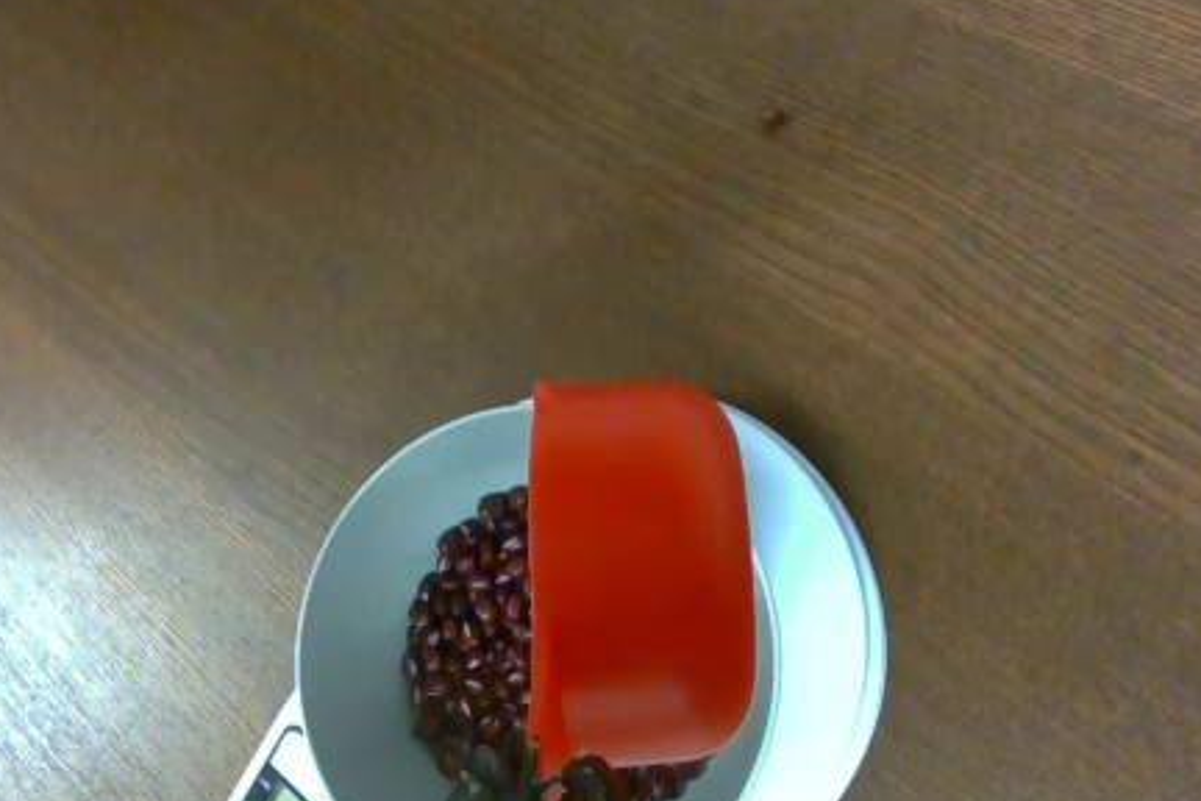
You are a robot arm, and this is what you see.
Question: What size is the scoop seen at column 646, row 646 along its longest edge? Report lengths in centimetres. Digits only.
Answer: 5.1

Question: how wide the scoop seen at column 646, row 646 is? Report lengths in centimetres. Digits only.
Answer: 2.8

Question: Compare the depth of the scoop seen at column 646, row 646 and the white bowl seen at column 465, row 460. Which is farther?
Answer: white bowl

